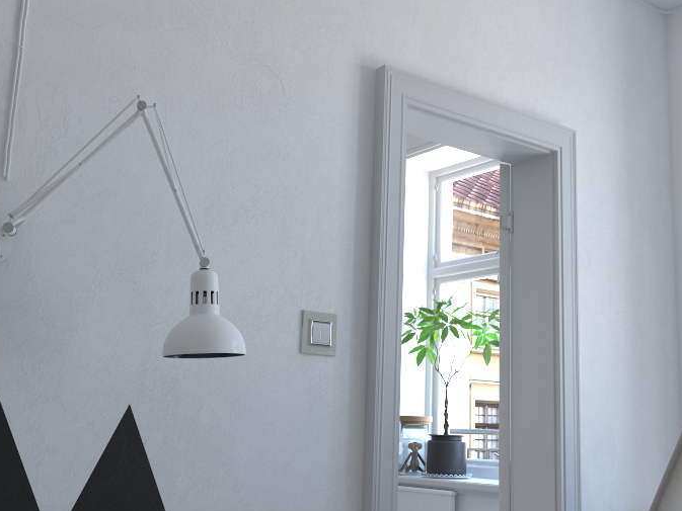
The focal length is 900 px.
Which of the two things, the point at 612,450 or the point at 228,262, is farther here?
the point at 612,450

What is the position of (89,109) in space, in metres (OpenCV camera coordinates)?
(-0.65, -0.38, 2.38)

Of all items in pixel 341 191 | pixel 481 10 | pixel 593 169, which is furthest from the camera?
pixel 593 169

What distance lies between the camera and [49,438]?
221cm

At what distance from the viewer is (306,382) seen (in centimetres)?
266

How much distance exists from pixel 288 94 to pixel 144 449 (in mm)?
1131

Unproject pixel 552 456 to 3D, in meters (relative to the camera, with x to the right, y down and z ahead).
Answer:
(0.76, 0.73, 3.21)

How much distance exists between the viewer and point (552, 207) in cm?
338

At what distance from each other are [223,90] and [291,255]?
1.71 feet

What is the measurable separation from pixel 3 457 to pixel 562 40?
102 inches

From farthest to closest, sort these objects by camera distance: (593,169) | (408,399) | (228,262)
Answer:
1. (408,399)
2. (593,169)
3. (228,262)

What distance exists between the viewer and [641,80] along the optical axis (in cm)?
388

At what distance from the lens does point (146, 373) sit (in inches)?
93.6

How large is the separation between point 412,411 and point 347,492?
2.79m

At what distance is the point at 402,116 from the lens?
2.96 m

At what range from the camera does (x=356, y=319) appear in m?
2.80

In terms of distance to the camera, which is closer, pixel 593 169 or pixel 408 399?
pixel 593 169

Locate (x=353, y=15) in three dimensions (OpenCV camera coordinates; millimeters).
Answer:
(41, -791, 2957)

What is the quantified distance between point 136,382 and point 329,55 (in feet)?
3.96

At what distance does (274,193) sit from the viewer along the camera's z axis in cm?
268

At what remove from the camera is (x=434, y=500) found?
4765 mm

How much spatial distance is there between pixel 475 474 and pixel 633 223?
2.00 metres

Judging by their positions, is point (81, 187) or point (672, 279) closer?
point (81, 187)
